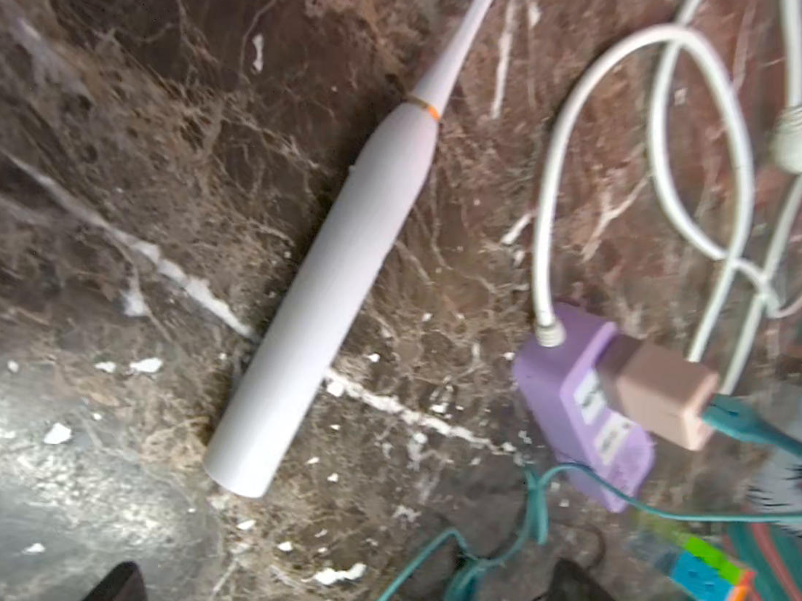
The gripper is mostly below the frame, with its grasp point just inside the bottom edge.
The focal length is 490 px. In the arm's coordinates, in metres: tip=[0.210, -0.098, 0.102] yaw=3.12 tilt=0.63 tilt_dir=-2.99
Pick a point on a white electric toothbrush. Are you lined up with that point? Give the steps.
White electric toothbrush: at (276, 392)
Where the gripper would land if it went straight down: (185, 385)
Gap right in the image: about 0.022 m
Gap up in the image: about -0.001 m
Image right, in the arm's axes = (cos(yaw), sin(yaw)) = (cos(3.12), sin(3.12)) = (-1.000, 0.022)
Image up, in the arm's axes = (-sin(yaw), cos(yaw)) = (-0.022, -1.000)
Move = gap right * image right + gap up * image up = 0.022 * (-1.000, 0.022) + (-0.001) * (-0.022, -1.000) = (-0.022, 0.001) m
New position = tip + move = (0.210, -0.098) + (-0.022, 0.001) = (0.188, -0.097) m
Length of the move = sqrt((-0.022)^2 + 0.001^2) = 0.022 m
Lined up (within 0.02 m)? 0.022 >= 0.02, so no
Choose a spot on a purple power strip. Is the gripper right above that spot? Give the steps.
Purple power strip: at (596, 438)
Where the gripper would land if it went straight down: (185, 385)
Gap right in the image: about 0.217 m
Gap up in the image: about -0.086 m
Image right, in the arm's axes = (cos(yaw), sin(yaw)) = (cos(3.12), sin(3.12)) = (-1.000, 0.022)
Image up, in the arm's axes = (-sin(yaw), cos(yaw)) = (-0.022, -1.000)
Move = gap right * image right + gap up * image up = 0.217 * (-1.000, 0.022) + (-0.086) * (-0.022, -1.000) = (-0.215, 0.091) m
New position = tip + move = (0.210, -0.098) + (-0.215, 0.091) = (-0.005, -0.007) m
Length of the move = sqrt((-0.215)^2 + 0.091^2) = 0.233 m
Lined up (within 0.02 m)? 0.233 >= 0.02, so no
